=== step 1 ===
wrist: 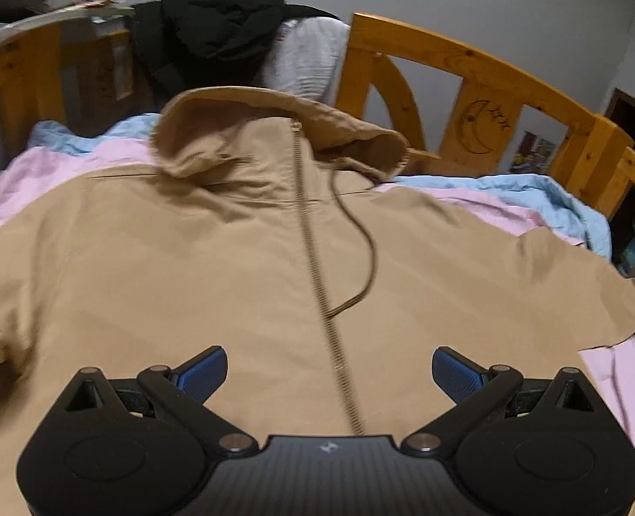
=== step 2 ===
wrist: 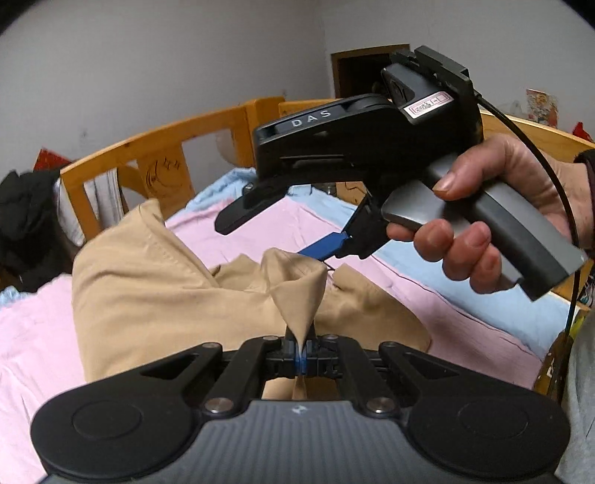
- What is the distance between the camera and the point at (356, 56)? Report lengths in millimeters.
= 2246
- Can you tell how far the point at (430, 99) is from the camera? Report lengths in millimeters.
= 131
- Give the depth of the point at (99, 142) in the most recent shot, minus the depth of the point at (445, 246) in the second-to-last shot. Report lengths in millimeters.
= 1199
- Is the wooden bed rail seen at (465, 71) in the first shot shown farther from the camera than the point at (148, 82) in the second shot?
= no
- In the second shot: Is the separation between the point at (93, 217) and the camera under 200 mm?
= no
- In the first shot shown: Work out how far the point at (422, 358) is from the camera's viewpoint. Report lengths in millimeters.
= 257
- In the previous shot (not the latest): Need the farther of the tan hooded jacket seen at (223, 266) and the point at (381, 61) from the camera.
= point at (381, 61)
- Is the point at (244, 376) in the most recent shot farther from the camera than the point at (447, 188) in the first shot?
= no
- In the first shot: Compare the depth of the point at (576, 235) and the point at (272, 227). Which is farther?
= point at (576, 235)
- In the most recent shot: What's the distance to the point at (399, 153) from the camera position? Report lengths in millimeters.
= 149
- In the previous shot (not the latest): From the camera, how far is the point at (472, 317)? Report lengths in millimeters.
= 297
